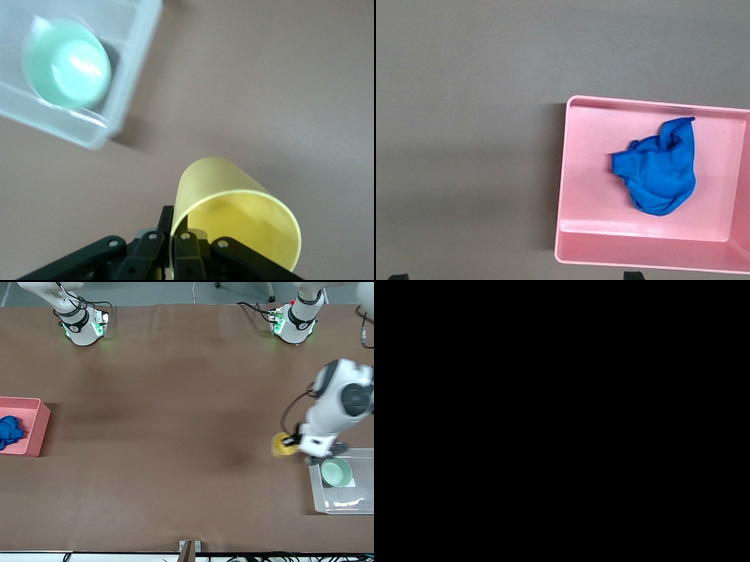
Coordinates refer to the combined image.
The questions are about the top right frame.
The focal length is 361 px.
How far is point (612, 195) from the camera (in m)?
0.61
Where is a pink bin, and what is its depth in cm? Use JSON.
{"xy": [665, 249], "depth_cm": 58.4}
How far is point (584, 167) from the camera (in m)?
0.61
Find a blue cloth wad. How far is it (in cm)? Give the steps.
Pixel: (657, 167)
Edges: (648, 136), (685, 200)
Span in pixels = √((685 - 648)² + (200 - 136)²) = 74 px
Actual span ≈ 11.6 cm
Depth = focal length · actual span / span in pixels = 361 · 11.6 / 74 = 56.6 cm
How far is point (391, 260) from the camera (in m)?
0.63
